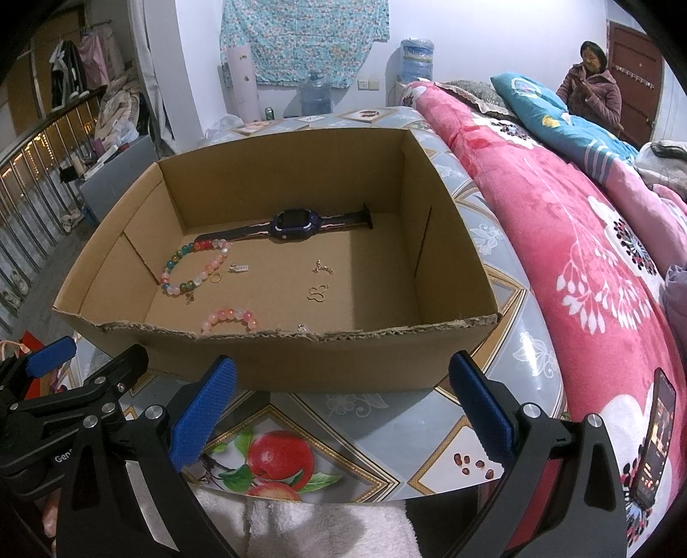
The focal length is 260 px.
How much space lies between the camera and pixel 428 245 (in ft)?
0.671

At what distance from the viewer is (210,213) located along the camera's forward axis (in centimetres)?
30.9

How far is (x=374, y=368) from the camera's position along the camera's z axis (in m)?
0.136

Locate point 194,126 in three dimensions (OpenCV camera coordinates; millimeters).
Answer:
(-1086, -1173, 1488)

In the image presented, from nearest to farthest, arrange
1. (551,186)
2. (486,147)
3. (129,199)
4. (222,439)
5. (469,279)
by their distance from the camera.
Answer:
1. (469,279)
2. (222,439)
3. (129,199)
4. (551,186)
5. (486,147)

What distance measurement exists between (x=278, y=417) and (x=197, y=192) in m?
0.273

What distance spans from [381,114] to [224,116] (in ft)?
5.589

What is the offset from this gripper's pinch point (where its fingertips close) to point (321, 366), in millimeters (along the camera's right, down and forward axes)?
(-11, 6, 4)

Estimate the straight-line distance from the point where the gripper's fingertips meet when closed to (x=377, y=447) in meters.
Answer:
0.094

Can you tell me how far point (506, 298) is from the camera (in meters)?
0.215

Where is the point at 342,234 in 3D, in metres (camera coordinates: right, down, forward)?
(0.003, -0.056, 0.296)

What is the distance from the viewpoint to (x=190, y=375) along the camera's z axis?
0.559 feet

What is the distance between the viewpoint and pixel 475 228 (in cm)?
27.3

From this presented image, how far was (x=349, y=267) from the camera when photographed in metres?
0.266

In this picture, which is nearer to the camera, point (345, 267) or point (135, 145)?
point (345, 267)

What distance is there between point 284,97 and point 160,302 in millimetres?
2259

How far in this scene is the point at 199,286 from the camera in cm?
26.1

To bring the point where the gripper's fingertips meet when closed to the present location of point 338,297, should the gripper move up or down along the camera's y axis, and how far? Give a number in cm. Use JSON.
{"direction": "up", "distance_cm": 2.4}

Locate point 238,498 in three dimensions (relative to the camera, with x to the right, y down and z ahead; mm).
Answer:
(-78, 165, 142)

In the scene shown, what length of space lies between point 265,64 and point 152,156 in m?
1.197

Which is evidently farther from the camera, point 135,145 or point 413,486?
point 135,145

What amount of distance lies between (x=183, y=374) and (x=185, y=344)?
85 mm

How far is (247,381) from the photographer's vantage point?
168 mm

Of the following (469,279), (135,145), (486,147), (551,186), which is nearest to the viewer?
(469,279)

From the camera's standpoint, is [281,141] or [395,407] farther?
[281,141]

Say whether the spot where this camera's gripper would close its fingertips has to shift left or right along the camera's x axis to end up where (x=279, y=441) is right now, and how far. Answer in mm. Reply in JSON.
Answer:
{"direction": "left", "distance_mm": 47}

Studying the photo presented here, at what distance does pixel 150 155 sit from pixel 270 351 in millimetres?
1812
